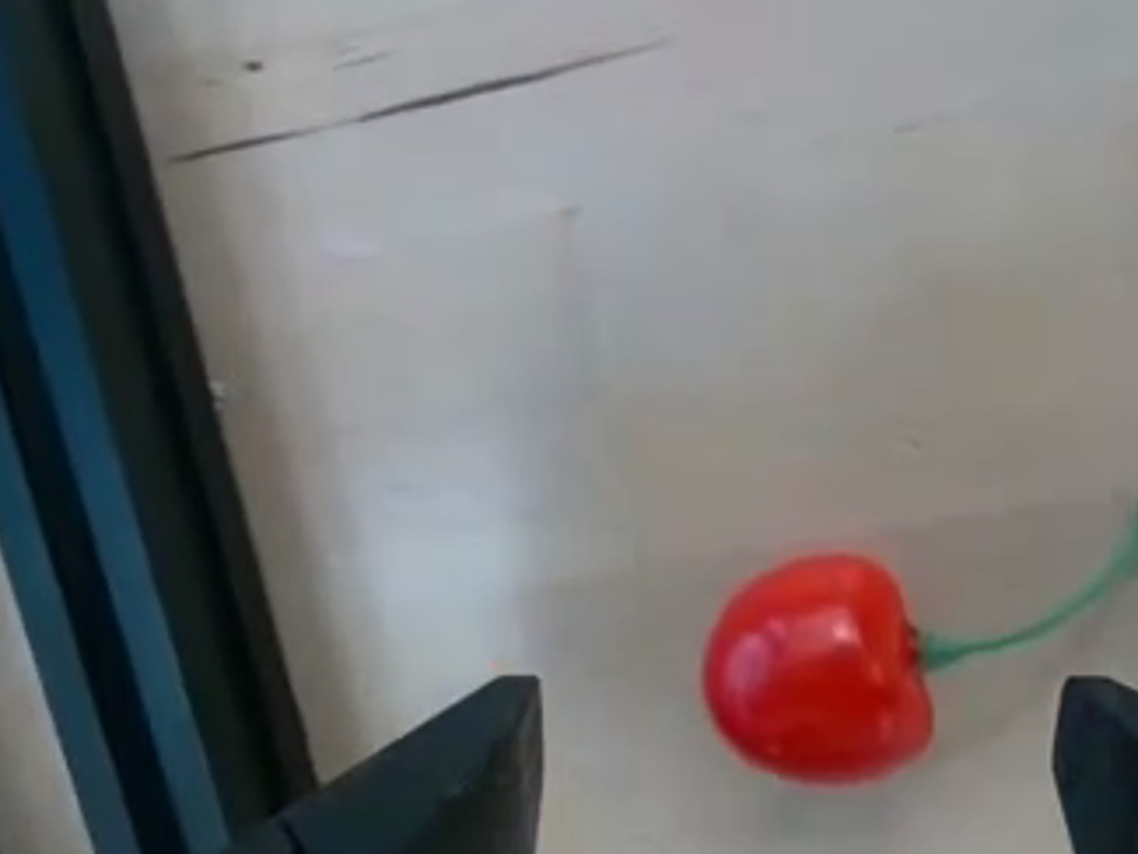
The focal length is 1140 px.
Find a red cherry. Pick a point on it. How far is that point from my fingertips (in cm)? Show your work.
Where the fingertips would meet: pixel (825, 737), depth ≈ 11.0 cm
Red cherry: pixel (817, 687), depth ≈ 12.9 cm
Ahead = object depth − fingertip depth = 12.9 − 11.0 = 1.9 cm
Right of the fingertips ≈ 0.1 cm
Down from the fingertips ≈ -0.2 cm
Total distance = √(ahead² + right² + down²) = √(1.9² + 0.1² + (-0.2)²) = 1.9 cm
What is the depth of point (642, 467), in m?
0.14
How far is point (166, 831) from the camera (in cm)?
14.6
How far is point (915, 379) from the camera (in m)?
0.13
